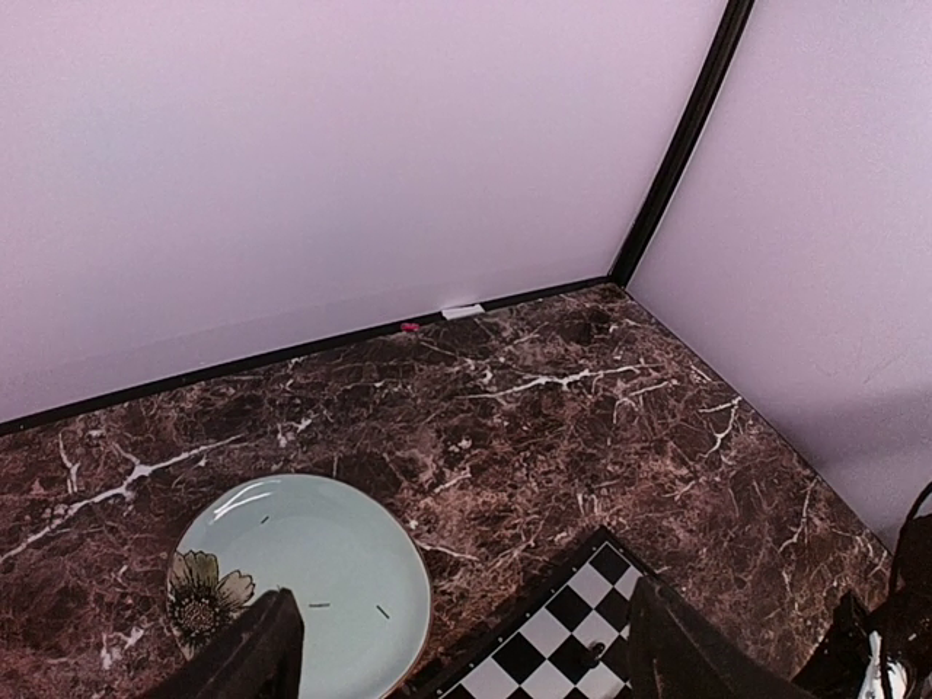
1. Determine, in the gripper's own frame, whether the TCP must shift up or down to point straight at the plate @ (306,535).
down
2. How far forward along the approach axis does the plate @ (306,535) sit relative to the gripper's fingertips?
approximately 213mm
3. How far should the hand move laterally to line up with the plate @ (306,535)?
left 120mm
